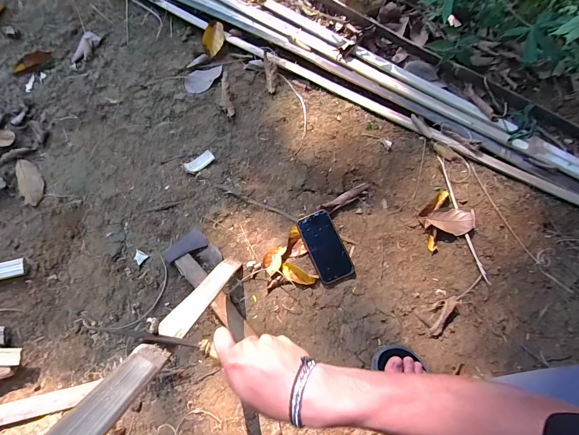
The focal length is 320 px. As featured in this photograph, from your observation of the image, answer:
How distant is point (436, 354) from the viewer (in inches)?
24.63

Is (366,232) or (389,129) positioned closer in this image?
(366,232)

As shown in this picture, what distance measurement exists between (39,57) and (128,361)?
949 mm

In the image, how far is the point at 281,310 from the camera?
0.646 m

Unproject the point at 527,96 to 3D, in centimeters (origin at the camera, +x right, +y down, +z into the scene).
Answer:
(61.3, -31.0, 83.2)

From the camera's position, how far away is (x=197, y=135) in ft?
2.606

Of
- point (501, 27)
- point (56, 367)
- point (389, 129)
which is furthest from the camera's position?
point (501, 27)

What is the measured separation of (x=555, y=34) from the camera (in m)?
1.158

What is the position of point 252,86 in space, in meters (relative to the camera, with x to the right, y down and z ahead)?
(-0.099, -0.347, 0.857)

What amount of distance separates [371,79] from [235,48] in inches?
15.04

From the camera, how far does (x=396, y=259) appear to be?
0.684 metres

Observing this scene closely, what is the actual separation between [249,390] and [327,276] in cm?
36.7

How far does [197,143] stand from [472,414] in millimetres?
720

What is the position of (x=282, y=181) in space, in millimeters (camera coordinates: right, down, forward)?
(-17, -83, 751)

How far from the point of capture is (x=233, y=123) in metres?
0.812

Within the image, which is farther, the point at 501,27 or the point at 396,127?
the point at 501,27

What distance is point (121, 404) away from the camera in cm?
27.5

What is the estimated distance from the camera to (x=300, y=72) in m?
0.869

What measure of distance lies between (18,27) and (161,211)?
72.5 cm

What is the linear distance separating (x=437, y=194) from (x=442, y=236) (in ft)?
0.328

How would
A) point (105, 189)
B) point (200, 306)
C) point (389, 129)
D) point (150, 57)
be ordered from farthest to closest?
point (150, 57) > point (389, 129) > point (105, 189) > point (200, 306)

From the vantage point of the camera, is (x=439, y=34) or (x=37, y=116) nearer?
(x=37, y=116)

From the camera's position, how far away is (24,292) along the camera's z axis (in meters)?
0.653
